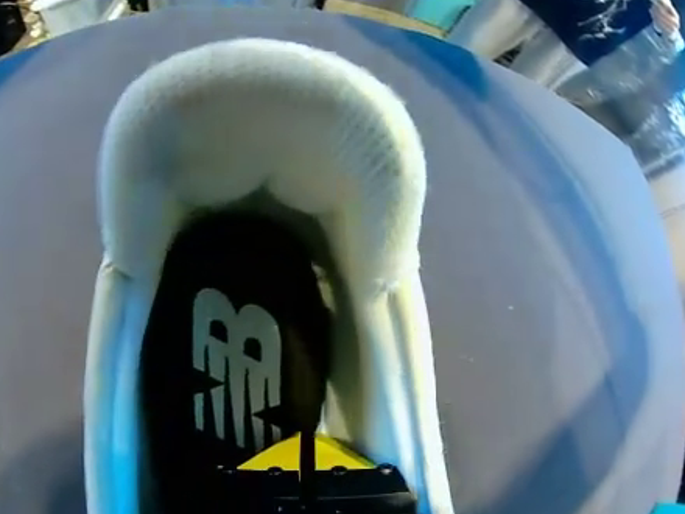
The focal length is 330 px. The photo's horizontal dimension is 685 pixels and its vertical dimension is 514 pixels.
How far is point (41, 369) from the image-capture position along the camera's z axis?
0.316 ft

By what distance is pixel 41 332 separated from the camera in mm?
102

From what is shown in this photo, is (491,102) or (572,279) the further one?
(491,102)

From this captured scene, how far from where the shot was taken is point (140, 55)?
17.0cm

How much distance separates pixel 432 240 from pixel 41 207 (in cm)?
21.9

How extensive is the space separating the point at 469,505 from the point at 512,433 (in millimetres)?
51

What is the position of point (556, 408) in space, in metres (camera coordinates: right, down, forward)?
(0.156, 0.099, 0.180)

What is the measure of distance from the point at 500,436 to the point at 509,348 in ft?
0.178

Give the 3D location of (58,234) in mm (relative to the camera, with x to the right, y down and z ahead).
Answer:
(-140, -18, 119)

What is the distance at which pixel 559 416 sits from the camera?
0.587 ft

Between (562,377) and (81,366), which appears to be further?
(562,377)

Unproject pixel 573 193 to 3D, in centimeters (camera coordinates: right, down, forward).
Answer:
(23.8, -7.4, 27.4)

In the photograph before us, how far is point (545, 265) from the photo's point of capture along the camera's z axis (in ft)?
0.711

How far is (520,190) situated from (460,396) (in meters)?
0.170

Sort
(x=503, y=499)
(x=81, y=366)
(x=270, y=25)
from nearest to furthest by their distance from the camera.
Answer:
(x=81, y=366), (x=503, y=499), (x=270, y=25)

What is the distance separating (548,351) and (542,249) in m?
0.076

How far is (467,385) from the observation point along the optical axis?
0.529 ft

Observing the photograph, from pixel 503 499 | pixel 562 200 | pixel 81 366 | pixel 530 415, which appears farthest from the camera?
pixel 562 200

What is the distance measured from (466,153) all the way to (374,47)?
0.120m

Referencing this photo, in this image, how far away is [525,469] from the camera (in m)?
0.156

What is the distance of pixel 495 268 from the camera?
19.5 centimetres

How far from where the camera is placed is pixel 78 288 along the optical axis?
0.379ft

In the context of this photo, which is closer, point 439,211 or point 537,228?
point 439,211
